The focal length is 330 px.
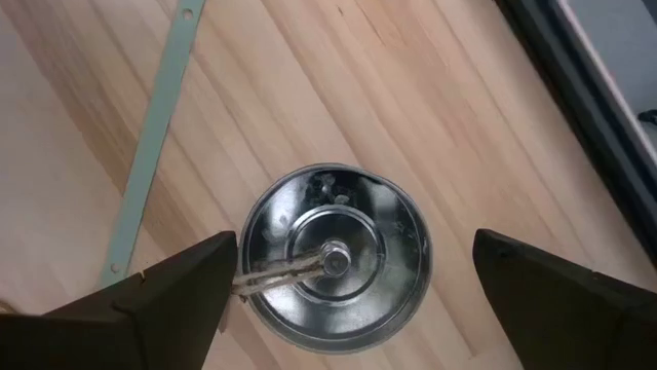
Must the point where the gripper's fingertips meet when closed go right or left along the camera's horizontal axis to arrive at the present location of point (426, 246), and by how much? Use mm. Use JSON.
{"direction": "right", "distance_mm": 30}

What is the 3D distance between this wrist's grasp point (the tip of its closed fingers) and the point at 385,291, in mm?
40

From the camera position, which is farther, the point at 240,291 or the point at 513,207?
the point at 513,207

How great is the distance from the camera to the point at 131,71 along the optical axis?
216 millimetres

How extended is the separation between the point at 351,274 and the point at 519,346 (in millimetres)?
65

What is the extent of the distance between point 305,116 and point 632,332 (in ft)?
0.62

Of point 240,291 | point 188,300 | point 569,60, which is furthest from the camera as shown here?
point 569,60

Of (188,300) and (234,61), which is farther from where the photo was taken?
(234,61)

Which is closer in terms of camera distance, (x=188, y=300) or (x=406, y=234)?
(x=188, y=300)

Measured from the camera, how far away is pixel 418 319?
22.2 centimetres

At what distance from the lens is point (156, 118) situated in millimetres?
216

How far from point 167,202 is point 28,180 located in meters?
0.09

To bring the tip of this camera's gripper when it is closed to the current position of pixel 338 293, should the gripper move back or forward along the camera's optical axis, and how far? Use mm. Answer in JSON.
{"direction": "forward", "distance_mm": 28}

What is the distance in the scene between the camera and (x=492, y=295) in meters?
0.10

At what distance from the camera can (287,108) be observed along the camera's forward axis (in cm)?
21.8

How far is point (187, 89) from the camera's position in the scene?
217mm

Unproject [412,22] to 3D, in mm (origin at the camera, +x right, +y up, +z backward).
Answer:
(56, 110, -218)

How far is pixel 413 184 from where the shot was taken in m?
0.22

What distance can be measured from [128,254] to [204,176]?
0.07m

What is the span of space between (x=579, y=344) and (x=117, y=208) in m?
0.24

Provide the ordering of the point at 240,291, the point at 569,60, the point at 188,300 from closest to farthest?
the point at 188,300, the point at 240,291, the point at 569,60

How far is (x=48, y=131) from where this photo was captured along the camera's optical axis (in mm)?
215

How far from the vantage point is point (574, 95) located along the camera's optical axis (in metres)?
0.21

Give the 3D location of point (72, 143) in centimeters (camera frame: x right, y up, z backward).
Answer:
(-16.6, 3.0, -21.6)

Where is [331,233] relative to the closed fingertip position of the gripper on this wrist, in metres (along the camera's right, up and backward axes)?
(-0.009, 0.000, -0.026)

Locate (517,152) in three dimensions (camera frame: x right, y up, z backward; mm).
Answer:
(128, 24, -221)

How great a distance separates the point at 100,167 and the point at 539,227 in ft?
0.96
